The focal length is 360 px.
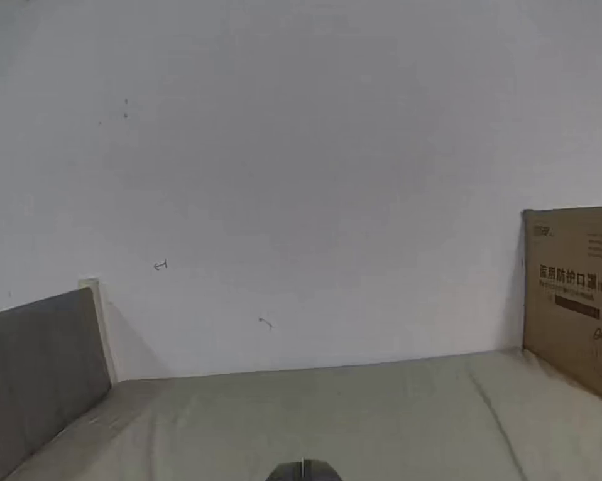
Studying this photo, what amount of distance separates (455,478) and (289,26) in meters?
1.355

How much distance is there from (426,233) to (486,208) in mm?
245

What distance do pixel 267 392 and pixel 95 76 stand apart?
126.3cm

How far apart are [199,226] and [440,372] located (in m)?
0.880

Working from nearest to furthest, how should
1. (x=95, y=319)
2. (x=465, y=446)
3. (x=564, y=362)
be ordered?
(x=465, y=446) < (x=564, y=362) < (x=95, y=319)

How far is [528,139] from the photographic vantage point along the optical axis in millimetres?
1123

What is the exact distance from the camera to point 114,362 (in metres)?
1.118

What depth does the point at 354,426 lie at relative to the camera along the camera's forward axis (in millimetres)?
705

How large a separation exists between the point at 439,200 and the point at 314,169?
42.0cm

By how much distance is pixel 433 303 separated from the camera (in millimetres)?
1132

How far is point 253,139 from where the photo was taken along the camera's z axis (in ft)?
3.724

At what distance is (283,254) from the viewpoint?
113.5 centimetres

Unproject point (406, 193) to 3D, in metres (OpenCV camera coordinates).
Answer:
(0.338, -0.160, 1.136)

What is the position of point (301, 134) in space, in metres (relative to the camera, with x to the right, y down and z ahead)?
(0.003, -0.344, 1.136)

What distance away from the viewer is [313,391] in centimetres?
91.8

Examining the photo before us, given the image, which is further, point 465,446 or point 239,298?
point 239,298

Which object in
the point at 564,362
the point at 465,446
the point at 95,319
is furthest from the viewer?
the point at 95,319

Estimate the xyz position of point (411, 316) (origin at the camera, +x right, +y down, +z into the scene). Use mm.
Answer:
(368, 244, 1131)

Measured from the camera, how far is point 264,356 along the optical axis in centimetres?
112.8

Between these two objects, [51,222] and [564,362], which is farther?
[51,222]

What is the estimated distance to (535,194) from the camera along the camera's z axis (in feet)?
3.701

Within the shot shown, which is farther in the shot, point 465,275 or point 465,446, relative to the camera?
point 465,275

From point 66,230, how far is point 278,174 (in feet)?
2.555
